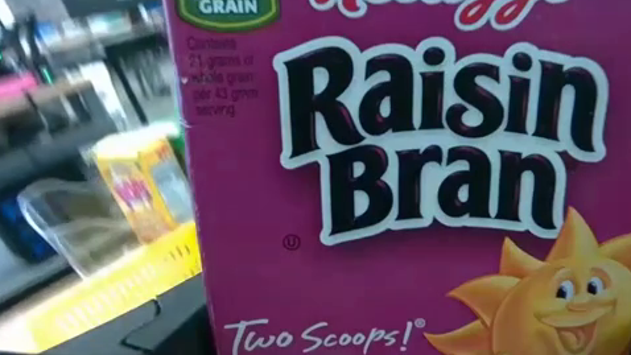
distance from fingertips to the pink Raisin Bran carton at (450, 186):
0.052 m
